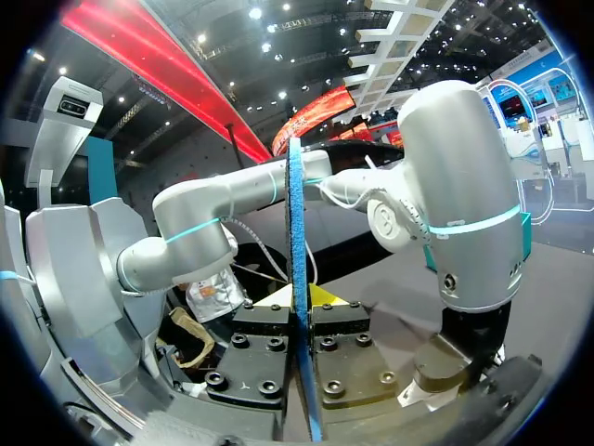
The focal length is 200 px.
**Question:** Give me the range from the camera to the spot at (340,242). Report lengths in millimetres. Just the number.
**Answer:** 2597

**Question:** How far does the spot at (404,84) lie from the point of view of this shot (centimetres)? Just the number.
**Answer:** 584.8

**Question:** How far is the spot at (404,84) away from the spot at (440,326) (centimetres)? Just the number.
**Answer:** 875.1

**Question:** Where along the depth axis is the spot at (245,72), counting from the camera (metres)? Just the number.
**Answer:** 4.562

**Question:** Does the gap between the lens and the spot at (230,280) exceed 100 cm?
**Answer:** yes

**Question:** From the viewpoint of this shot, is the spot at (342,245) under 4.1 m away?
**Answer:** yes

